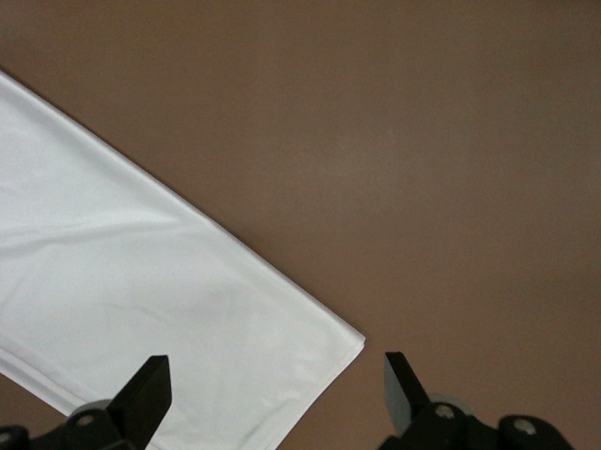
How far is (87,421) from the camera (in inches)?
4.00

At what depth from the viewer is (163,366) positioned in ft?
0.465

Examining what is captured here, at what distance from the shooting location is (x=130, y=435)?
11.2cm

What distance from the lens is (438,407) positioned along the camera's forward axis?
106 millimetres

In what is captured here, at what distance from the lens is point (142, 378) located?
0.127 m

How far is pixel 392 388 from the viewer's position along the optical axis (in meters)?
0.131

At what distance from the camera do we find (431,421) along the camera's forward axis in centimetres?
10.0

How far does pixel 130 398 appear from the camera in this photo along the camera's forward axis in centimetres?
11.6

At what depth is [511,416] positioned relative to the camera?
101 millimetres
